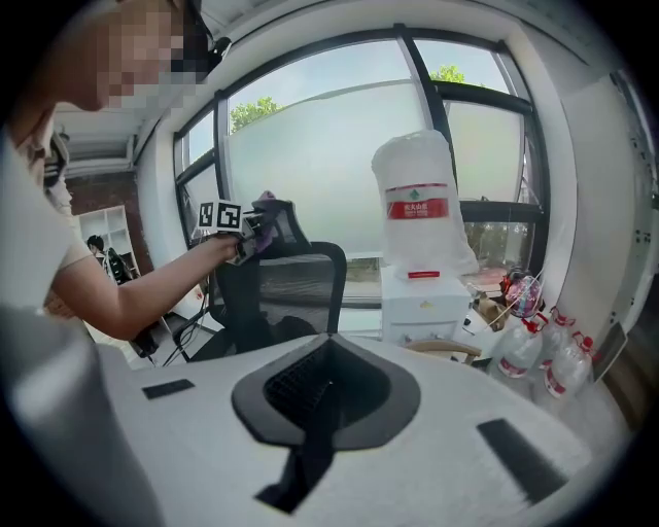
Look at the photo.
I want to know how far the spot at (x=249, y=197) is from the camera. Round it. Spell it out.
=> One hundred twenty-three centimetres.
Kindly provide the distance between the chair at (x=300, y=289) and the white box at (x=425, y=301). Round it. Spell it out.
=> Forty centimetres.
Estimate the distance between the camera and the white box at (x=425, y=301). Round it. Spell it out.
=> Forty-four centimetres.
